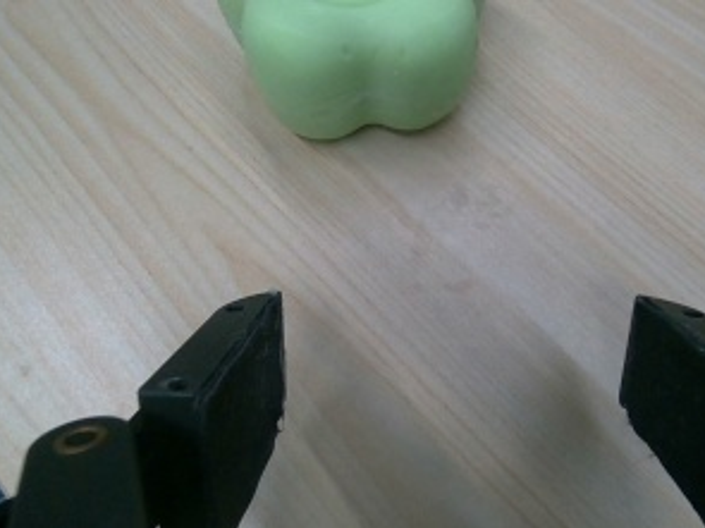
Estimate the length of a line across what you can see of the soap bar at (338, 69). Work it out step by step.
Real size ≈ 4.8 cm
Opposite edges: (249, 69), (471, 69)
Apparent size = 471 − 249 = 222 px
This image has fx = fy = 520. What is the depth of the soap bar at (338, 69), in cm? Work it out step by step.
Depth = focal length × real size / apparent size = 520 × 4.8 / 222 = 11.2 cm
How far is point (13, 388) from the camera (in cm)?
11.7
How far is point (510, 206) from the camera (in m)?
0.131
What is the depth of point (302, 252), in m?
0.127
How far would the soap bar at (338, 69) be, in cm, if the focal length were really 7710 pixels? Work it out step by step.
Depth = focal length × real size / apparent size = 7710 × 4.8 / 222 = 166.7 cm
